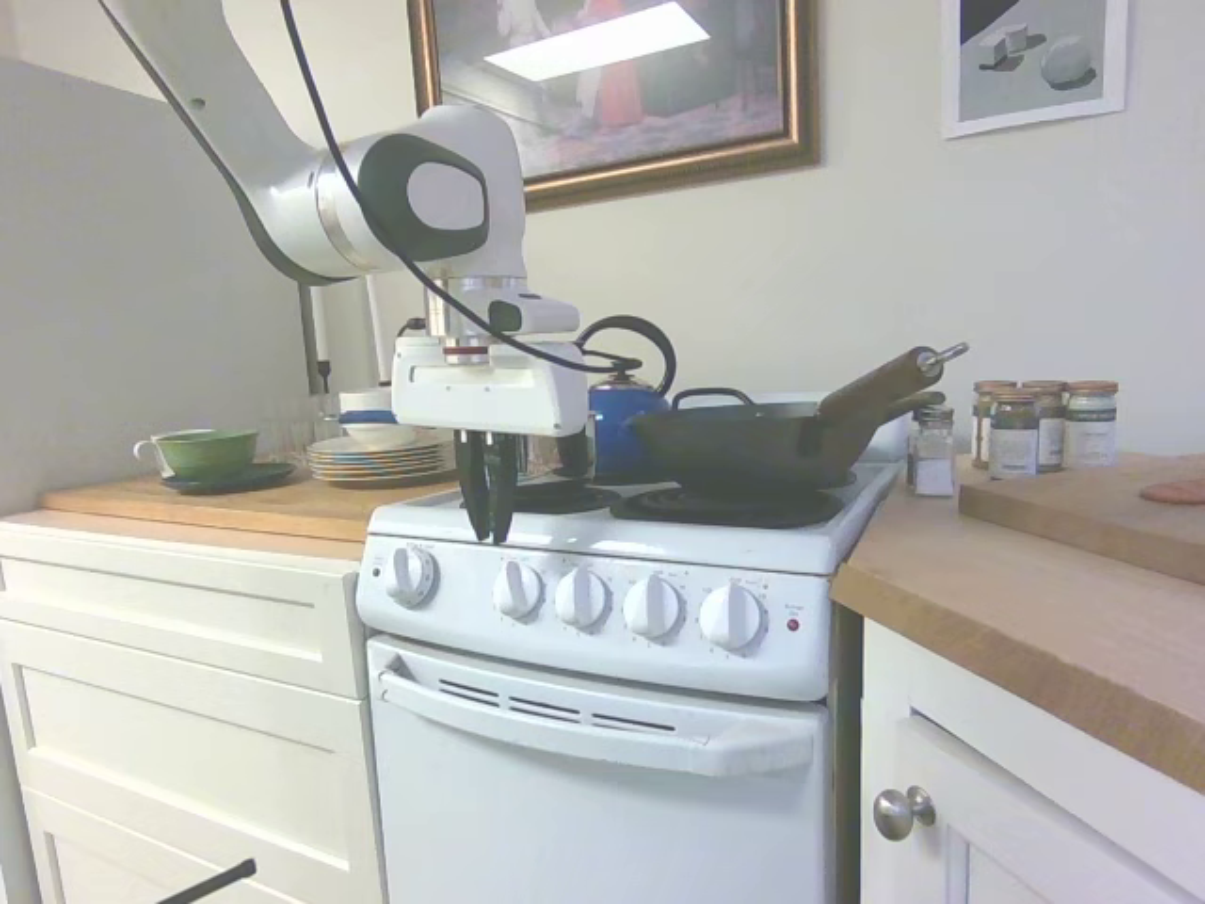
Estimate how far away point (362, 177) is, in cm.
49.1
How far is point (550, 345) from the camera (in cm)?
57.0
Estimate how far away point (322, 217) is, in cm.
51.8
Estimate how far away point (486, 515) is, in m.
0.66
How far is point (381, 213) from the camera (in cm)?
49.6
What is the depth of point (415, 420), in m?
0.67
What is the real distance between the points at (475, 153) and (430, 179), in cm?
7.0
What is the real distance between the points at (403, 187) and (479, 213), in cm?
6.6
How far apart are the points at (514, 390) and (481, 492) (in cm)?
10.8
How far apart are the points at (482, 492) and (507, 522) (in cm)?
3.4
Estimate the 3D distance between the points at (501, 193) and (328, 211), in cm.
13.5
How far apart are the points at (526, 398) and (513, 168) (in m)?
0.18
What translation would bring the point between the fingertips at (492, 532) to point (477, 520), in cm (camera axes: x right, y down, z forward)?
-1.2, -1.1, -0.7
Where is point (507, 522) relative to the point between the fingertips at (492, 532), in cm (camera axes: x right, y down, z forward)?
1.4, -0.9, -0.6
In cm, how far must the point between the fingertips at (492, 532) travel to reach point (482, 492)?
3.6
